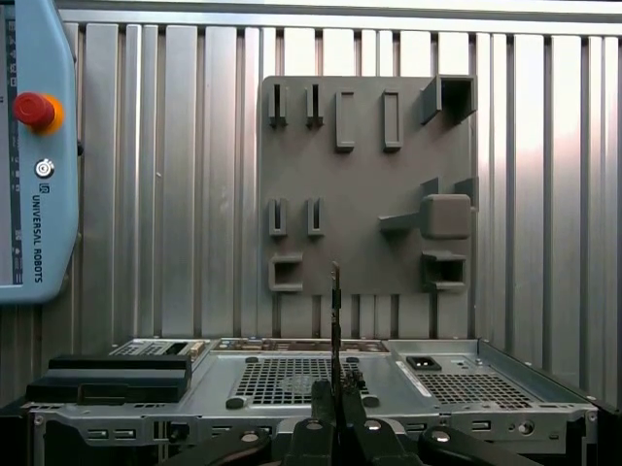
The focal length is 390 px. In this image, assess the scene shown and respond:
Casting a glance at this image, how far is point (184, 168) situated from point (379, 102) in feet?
0.669

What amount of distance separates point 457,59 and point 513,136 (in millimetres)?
98

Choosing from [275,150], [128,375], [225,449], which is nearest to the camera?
[225,449]

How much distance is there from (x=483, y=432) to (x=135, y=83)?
413mm

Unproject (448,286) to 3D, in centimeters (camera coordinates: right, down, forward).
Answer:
(12.5, 4.4, 34.5)

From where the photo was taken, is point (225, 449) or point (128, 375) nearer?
point (225, 449)

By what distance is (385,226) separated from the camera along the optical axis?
0.365m

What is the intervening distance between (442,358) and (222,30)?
387 mm

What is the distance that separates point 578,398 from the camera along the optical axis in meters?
0.241

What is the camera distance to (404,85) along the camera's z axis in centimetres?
38.1

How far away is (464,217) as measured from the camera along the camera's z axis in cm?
24.4

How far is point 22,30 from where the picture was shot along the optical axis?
34.5 cm

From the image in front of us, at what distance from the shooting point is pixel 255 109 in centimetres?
38.4

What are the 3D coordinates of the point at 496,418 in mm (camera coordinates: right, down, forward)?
(107, 104, 219)

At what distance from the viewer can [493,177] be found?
39.1 cm

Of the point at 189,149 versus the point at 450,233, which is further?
the point at 189,149

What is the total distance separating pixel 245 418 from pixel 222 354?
0.120 m

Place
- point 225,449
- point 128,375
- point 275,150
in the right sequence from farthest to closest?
point 275,150
point 128,375
point 225,449

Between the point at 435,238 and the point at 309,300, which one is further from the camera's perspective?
the point at 309,300

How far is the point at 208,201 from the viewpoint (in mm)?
382

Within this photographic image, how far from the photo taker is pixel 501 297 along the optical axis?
38.9 cm

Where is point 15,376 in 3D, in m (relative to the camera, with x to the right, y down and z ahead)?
(-0.287, 0.135, 0.371)

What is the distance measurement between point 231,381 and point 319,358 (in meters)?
0.080
